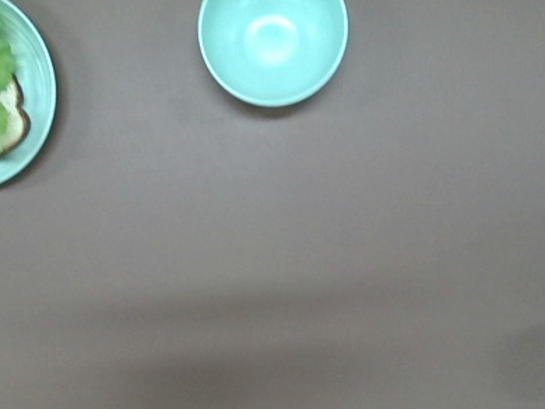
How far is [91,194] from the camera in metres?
0.553

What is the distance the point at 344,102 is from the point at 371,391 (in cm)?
30.9

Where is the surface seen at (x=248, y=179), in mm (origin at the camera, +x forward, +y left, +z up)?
(566, 26, 25)

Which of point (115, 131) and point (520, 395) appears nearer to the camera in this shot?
point (115, 131)

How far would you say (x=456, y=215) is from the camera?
0.584m

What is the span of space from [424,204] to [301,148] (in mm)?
141

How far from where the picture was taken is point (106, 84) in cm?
55.0

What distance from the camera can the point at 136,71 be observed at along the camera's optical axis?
0.552 metres

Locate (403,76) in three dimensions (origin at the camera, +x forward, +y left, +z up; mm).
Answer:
(573, -130, 128)

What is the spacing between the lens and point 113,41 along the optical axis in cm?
54.9

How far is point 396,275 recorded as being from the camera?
1.910ft

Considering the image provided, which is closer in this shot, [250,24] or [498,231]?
[250,24]

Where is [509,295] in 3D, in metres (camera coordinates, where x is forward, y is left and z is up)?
(0.593, -0.251, -0.098)

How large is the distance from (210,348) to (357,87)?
1.021ft

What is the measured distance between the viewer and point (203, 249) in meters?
0.565

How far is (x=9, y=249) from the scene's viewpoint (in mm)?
549

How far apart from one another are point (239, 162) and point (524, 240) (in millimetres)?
310

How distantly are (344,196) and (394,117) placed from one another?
0.305ft

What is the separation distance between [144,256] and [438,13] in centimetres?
38.4

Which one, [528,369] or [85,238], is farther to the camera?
[528,369]

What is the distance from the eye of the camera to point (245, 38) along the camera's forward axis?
55.0 centimetres
